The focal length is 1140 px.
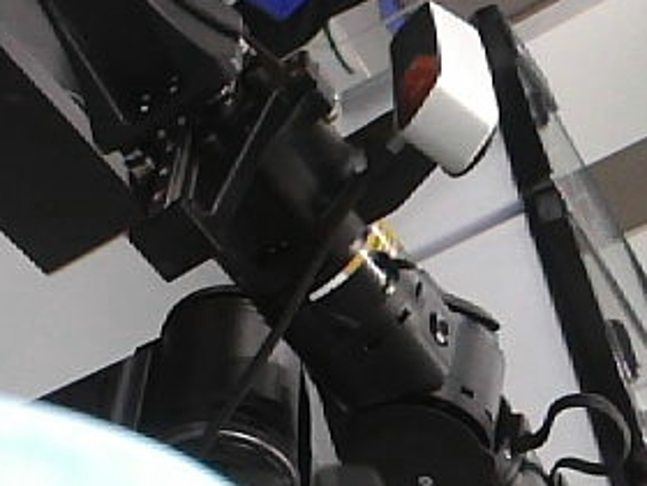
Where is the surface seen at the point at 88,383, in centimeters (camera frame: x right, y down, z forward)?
(-10.5, 6.3, 50.6)

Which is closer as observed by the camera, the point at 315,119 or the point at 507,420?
the point at 315,119

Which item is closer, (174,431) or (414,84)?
(414,84)

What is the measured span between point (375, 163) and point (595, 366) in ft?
6.070

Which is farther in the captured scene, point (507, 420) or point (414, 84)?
point (507, 420)

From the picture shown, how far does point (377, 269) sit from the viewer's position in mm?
407

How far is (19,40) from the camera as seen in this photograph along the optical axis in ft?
2.816

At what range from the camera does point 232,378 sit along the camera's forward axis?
18.27 inches

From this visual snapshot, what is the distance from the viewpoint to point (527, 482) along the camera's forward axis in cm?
46.9

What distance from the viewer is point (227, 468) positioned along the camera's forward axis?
16.15 inches

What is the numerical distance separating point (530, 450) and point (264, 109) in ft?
0.619

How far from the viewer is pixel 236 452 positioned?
0.419 metres

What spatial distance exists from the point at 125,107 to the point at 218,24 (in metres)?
0.044

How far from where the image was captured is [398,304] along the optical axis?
412mm

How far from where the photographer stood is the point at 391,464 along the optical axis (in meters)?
0.442

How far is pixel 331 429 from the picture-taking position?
447 millimetres

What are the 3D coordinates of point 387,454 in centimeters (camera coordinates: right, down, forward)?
(2.4, 8.2, 43.9)

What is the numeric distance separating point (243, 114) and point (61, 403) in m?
0.195

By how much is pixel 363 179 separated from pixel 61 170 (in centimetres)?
47.5

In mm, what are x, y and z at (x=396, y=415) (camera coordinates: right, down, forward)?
(27, 65, 428)

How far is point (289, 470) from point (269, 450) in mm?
44
